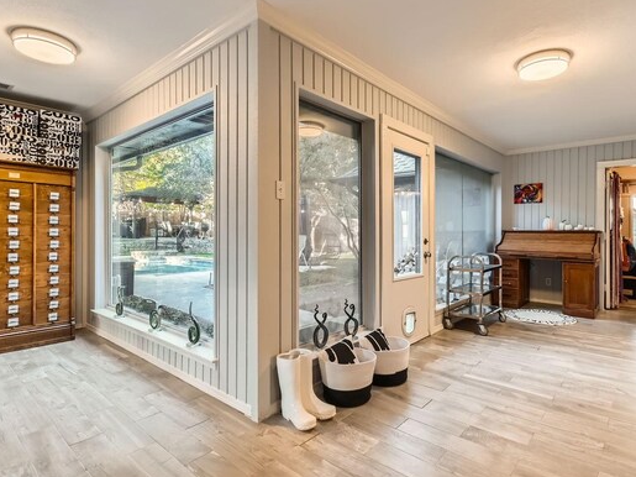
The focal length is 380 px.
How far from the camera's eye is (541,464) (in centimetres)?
182

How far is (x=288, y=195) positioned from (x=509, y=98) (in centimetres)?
271

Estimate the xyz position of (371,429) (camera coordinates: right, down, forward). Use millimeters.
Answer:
(314, 1107, 2200)

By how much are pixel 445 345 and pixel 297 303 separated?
193 cm

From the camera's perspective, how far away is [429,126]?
4.04m

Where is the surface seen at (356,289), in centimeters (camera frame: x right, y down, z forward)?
(34, 44, 329)

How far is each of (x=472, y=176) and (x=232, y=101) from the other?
161 inches

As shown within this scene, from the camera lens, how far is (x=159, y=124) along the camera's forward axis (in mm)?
3486

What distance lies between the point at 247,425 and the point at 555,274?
5.39 metres

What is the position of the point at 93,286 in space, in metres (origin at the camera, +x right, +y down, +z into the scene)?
(-2.55, 0.54, 4.51)

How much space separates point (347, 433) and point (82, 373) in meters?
2.29

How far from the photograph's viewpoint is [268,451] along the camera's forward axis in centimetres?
202

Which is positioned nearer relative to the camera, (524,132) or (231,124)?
(231,124)

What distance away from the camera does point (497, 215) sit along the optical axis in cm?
608

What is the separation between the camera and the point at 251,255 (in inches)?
93.0

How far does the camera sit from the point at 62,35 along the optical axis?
2696mm

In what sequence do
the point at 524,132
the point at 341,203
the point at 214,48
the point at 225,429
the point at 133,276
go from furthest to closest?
the point at 524,132, the point at 133,276, the point at 341,203, the point at 214,48, the point at 225,429

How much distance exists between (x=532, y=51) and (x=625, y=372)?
8.70 ft

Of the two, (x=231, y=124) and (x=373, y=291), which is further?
(x=373, y=291)

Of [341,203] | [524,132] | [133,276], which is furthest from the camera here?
[524,132]

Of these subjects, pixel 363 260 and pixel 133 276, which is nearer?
pixel 363 260

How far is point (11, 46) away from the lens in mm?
2910

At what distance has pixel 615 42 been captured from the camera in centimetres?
253
